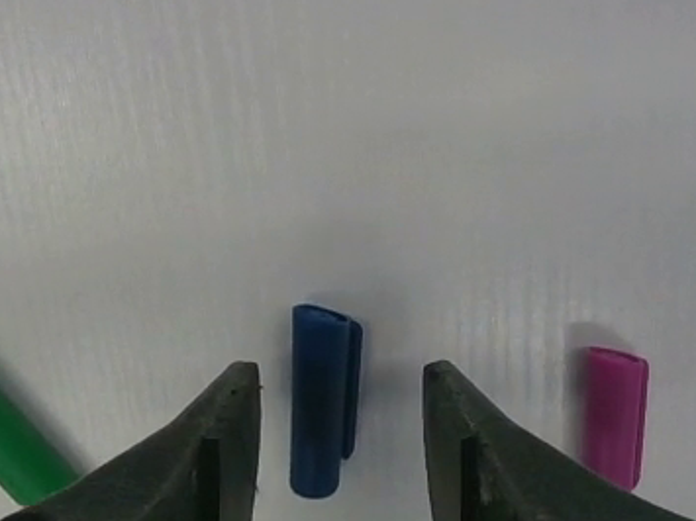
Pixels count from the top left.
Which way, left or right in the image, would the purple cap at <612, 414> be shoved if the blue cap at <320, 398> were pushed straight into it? Right.
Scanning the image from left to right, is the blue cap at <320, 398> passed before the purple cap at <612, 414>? Yes.
